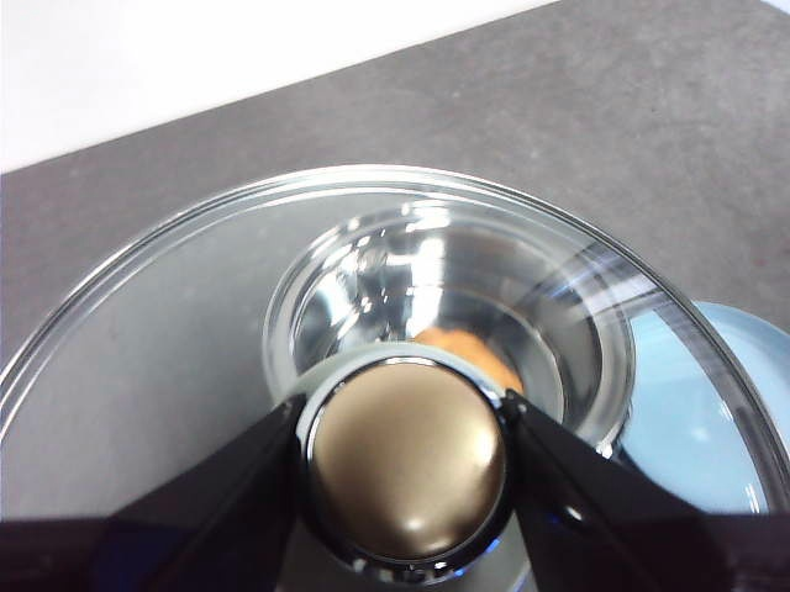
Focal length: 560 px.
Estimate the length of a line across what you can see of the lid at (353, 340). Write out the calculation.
Physical size ≈ 20.1 cm
Edges: (27, 343), (717, 337)
Size in the image = √((717 − 27)² + (343 − 337)²) = 690 px
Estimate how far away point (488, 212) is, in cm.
19.0
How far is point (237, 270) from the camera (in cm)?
18.9
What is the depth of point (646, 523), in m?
0.074
